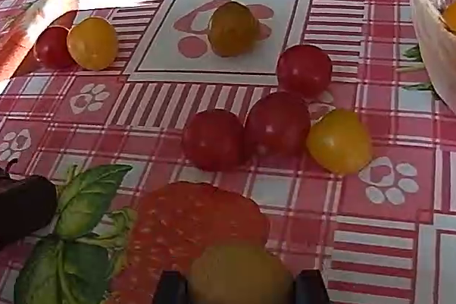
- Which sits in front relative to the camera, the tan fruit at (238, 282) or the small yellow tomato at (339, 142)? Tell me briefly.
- Looks like the tan fruit.
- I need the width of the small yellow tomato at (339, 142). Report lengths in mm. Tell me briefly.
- The small yellow tomato at (339, 142): about 18 mm.
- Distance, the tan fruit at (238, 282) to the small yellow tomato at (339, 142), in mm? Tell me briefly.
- Around 53 mm, point to point.
